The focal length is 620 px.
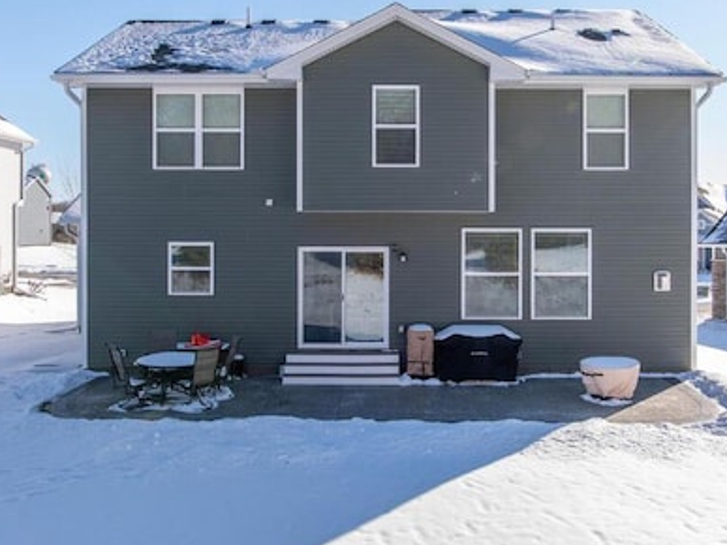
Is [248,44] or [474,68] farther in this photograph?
[248,44]

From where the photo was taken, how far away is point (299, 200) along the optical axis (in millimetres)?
11523

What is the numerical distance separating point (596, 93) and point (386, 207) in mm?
4821

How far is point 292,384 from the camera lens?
11.6 m

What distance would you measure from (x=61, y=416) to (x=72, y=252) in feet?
132

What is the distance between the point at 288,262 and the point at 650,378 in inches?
289

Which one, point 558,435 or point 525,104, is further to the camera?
point 525,104

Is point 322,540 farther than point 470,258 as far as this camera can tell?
No

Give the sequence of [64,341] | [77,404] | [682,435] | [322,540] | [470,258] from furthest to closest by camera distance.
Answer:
[64,341] > [470,258] > [77,404] > [682,435] > [322,540]

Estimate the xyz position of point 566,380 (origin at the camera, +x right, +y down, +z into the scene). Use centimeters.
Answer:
(387, 205, 1183)

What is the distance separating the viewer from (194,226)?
40.4 feet

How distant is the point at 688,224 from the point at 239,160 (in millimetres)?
8943

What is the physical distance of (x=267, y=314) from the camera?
12330 mm

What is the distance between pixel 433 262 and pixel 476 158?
222 centimetres

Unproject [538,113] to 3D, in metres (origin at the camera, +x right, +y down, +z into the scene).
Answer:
(3.46, -3.14, 11.95)

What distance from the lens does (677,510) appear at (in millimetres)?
6220

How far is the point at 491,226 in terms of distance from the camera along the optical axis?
12.1 m

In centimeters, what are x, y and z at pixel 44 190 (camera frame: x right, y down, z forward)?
(-2447, -635, 4862)

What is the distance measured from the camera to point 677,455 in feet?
25.5

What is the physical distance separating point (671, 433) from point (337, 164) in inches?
275

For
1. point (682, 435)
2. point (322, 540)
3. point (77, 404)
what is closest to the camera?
point (322, 540)

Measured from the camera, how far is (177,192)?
1232cm

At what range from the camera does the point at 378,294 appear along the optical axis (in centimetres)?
1235
